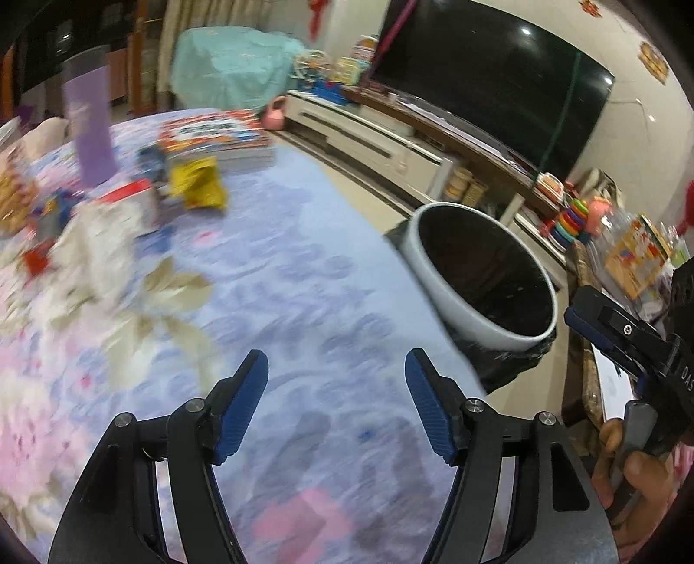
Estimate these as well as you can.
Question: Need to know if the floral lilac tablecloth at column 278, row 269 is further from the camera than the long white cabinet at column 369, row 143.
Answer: no

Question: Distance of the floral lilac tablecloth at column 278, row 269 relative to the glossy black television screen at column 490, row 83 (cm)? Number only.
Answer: 130.3

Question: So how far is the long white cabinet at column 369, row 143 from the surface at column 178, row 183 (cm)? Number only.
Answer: 124.0

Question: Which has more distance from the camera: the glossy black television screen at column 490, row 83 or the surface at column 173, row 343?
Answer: glossy black television screen at column 490, row 83

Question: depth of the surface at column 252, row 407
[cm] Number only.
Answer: 9.2

